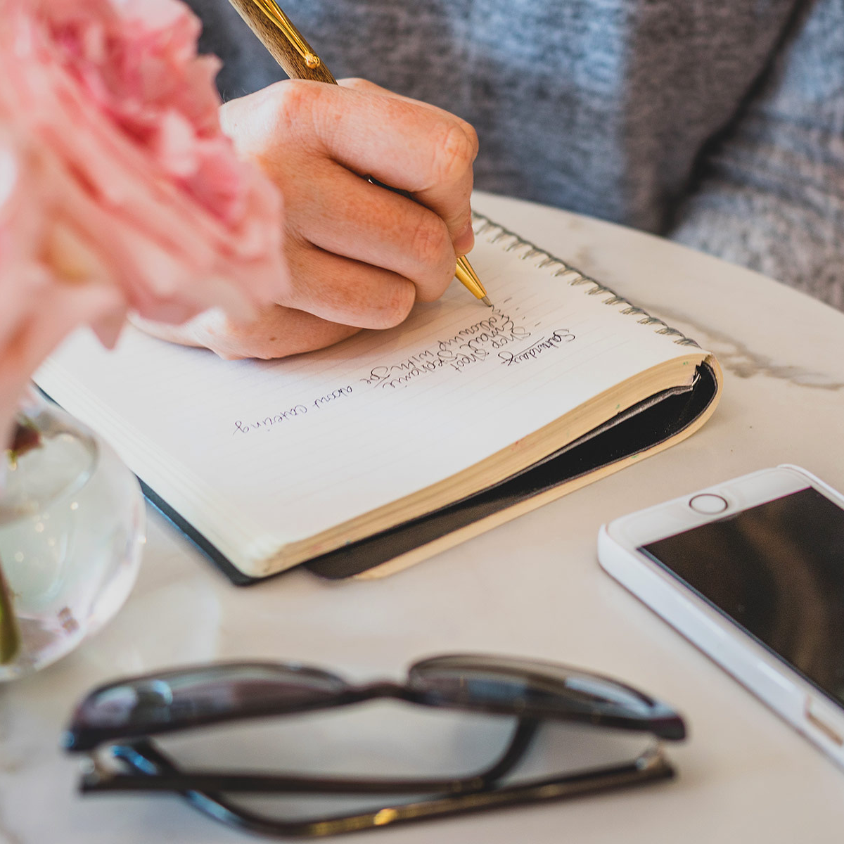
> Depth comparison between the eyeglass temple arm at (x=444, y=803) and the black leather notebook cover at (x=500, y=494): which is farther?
The black leather notebook cover.
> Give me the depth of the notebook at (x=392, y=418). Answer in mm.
466 millimetres.
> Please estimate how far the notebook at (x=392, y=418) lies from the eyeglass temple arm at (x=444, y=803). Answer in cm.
16.1 centimetres.
